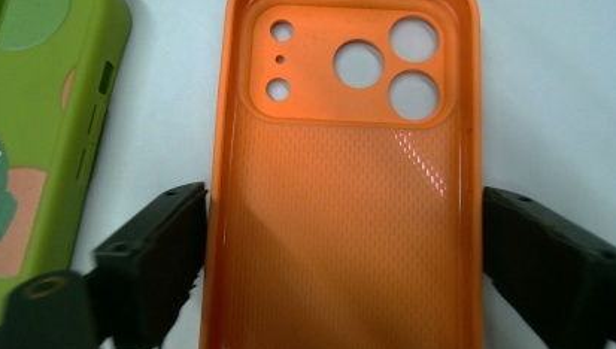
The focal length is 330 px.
Identify the one closer to the camera: the spot at (x=158, y=109) or the orange case seen at (x=343, y=243). Reply in plain English.
The orange case seen at (x=343, y=243).
What's the camera depth reading for the spot at (x=279, y=137) (metres)? Reply in plain English.
0.091 metres.
Measure how far the spot at (x=279, y=137) and the orange case seen at (x=343, y=243) are from each other. Measure in metres. Reply in plain English.
Best guess: 0.034 metres.
Depth reading at the spot at (x=561, y=81) (metres)? Reply in plain English.
Around 0.105 metres.
